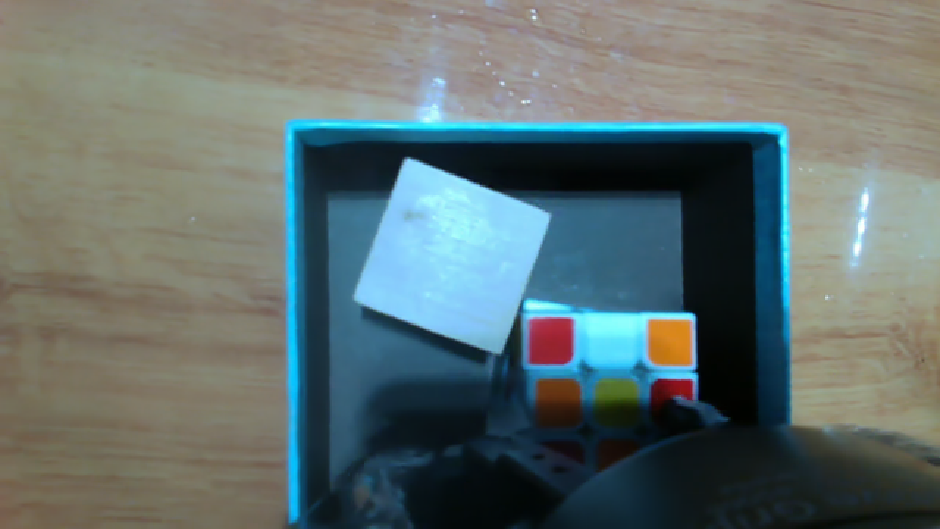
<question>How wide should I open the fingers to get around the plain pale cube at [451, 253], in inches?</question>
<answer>approx. 1.9 in</answer>
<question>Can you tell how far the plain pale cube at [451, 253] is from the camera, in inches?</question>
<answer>approx. 8.0 in</answer>
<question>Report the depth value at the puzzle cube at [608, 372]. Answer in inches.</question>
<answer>approx. 7.6 in</answer>
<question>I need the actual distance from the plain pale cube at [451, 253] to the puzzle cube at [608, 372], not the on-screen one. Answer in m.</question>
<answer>approx. 0.059 m</answer>
